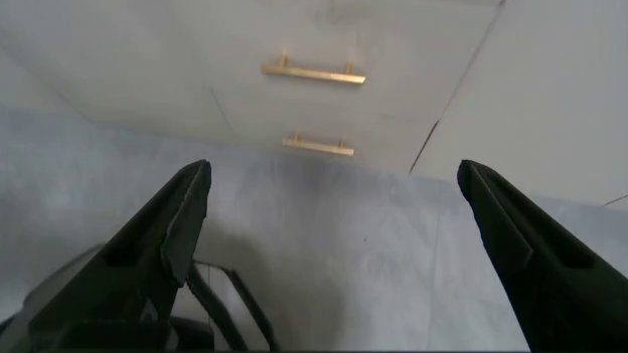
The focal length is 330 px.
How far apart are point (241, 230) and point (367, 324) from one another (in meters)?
0.373

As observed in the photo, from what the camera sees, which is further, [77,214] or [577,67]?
[77,214]

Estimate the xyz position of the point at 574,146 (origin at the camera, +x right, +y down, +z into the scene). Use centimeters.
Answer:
(40.0, -4.7, 50.2)

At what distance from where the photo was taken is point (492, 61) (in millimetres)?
377

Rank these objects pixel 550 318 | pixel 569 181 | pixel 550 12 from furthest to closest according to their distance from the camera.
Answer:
1. pixel 569 181
2. pixel 550 12
3. pixel 550 318

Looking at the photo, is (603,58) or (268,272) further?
(268,272)

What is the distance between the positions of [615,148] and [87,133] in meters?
1.152

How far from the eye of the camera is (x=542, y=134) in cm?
48.9

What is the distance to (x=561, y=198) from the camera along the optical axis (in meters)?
0.698

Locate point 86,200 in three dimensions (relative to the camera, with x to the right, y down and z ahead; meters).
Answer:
(-0.588, 0.062, 0.837)

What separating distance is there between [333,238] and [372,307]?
0.590 ft

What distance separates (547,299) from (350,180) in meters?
0.722

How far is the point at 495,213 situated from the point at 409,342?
742mm

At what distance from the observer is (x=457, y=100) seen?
17.78 inches

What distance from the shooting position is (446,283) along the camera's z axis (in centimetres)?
74.4

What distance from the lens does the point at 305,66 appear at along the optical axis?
45.0 cm

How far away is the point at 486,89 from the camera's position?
42.1 cm

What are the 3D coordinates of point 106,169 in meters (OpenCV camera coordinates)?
(-0.548, -0.019, 0.857)

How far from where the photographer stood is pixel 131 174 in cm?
84.7

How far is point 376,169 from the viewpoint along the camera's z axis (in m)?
0.763

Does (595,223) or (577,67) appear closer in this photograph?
(577,67)

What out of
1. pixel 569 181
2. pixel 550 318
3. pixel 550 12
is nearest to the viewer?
pixel 550 318

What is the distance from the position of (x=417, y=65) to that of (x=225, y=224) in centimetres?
59.4
